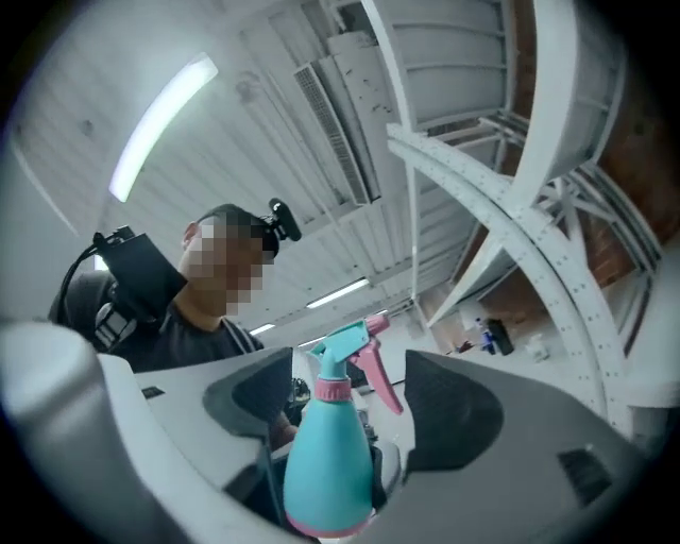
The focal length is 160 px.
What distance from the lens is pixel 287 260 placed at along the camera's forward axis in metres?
2.372

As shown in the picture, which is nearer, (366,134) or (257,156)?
(366,134)

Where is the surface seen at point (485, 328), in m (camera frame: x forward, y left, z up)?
(0.739, -0.834, -0.328)

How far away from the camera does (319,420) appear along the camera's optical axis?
10.6 centimetres

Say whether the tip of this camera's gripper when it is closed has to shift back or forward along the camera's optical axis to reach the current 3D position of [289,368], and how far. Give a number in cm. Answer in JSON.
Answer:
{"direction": "back", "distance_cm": 2.0}

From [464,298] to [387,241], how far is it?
1.856 metres

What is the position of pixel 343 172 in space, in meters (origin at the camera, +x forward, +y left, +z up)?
(1.315, 0.003, 0.915)

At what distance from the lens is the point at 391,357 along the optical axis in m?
5.539

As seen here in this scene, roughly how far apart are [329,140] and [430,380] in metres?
1.479

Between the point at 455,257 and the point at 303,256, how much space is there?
6.616 ft

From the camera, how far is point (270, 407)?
62 mm

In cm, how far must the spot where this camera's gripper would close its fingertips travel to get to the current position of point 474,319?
115.8

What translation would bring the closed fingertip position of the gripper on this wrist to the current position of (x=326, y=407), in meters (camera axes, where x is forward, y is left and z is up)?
(0.005, 0.008, -0.060)

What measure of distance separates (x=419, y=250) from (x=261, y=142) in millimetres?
1574

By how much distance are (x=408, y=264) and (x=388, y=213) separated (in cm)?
161.3

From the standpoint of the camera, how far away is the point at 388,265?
3404 millimetres

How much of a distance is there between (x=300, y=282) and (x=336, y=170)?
2029 mm

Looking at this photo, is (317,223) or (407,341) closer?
(317,223)

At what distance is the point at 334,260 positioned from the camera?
2.731 m

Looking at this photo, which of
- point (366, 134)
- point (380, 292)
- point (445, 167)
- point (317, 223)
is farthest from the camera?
point (380, 292)

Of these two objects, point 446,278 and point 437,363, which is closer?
point 437,363

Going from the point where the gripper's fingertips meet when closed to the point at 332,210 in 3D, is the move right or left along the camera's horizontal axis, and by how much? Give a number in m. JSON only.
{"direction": "left", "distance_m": 0.135}

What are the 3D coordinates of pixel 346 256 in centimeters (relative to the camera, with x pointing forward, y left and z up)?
(274.5, -5.0, 29.1)

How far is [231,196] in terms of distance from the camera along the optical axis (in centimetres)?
134.5

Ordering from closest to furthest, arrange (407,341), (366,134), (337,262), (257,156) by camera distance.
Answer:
1. (366,134)
2. (257,156)
3. (337,262)
4. (407,341)

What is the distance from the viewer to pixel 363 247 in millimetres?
2653

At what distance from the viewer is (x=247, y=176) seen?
1.261m
